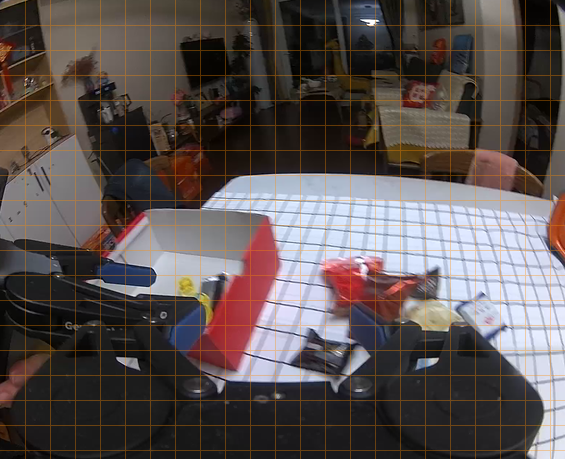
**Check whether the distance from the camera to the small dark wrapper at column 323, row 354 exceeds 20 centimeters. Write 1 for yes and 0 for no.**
1

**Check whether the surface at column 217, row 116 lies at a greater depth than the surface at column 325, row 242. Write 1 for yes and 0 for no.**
1

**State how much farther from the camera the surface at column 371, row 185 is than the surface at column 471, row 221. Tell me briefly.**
Something like 16.2 centimeters.

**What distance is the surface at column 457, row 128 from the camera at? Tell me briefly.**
Depth: 156.4 centimeters.

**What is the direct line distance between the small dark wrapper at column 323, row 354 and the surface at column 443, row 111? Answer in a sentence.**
They're about 209.3 centimeters apart.

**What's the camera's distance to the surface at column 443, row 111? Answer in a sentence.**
It's roughly 166.8 centimeters from the lens.

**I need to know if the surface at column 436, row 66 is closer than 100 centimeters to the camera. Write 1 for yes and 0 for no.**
0

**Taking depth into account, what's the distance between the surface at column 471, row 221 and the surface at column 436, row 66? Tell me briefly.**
Straight line: 284.8 centimeters.

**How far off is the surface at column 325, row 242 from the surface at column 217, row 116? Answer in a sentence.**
That's roughly 341.3 centimeters.

